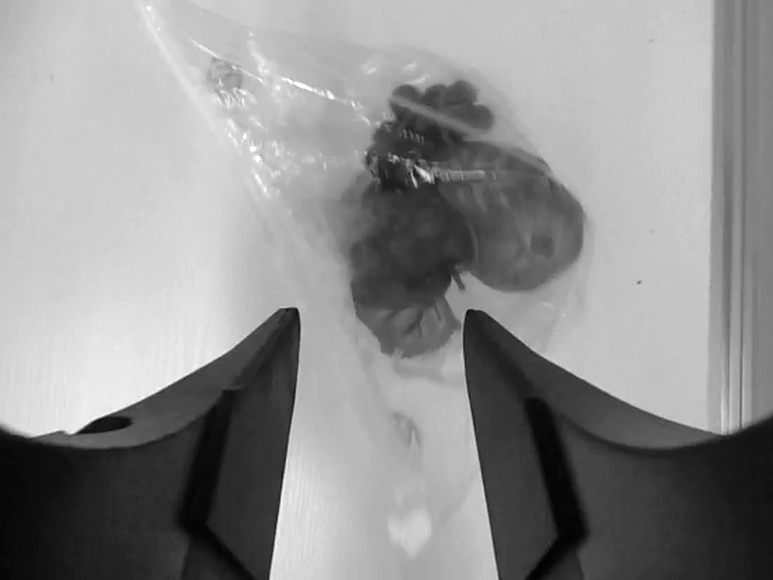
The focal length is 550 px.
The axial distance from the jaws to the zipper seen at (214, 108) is 243 millimetres.
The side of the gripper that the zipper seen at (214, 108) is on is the left.
